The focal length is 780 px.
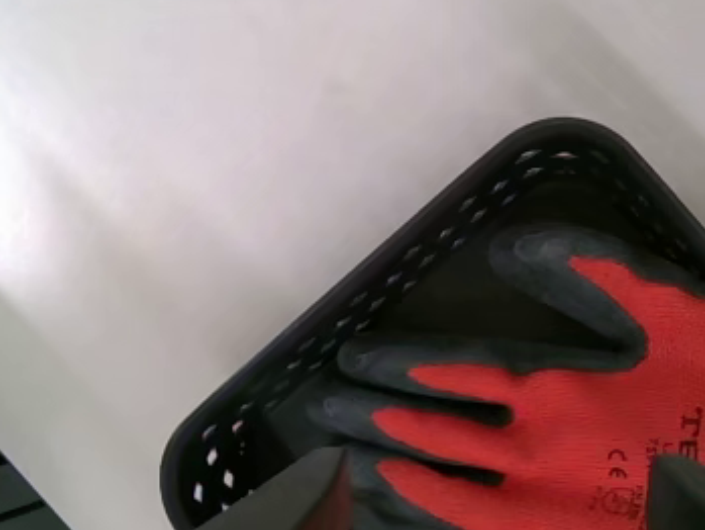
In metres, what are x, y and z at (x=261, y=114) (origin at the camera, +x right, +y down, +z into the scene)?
(-0.035, -0.059, 0.320)

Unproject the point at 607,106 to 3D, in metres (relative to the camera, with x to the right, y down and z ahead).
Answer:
(0.094, -0.058, 0.286)

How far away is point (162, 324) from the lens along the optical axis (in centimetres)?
32.9

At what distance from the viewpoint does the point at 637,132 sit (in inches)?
11.14

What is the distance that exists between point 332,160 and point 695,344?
15.7 cm

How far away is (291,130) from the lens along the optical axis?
1.038 ft

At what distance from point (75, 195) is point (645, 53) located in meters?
0.233

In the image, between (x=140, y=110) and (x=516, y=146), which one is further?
(x=140, y=110)

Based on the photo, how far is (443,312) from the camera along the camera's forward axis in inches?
11.50

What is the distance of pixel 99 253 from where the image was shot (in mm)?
337

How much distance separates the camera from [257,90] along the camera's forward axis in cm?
32.1

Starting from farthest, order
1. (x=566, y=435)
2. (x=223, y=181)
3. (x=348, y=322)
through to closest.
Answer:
(x=223, y=181) → (x=348, y=322) → (x=566, y=435)

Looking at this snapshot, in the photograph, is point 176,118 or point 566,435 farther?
point 176,118

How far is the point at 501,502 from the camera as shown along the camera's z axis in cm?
22.5

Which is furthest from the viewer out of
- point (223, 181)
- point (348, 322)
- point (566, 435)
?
point (223, 181)

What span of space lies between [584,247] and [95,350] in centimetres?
20.9

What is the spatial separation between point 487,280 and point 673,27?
0.113 meters

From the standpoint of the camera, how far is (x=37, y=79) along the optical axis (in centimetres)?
34.8

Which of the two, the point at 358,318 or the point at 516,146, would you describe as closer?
the point at 516,146

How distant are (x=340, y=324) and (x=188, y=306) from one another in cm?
8.7

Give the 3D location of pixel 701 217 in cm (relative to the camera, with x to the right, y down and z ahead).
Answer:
(12.7, -1.8, 27.6)

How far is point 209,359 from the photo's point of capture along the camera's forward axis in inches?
12.69

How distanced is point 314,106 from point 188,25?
62mm
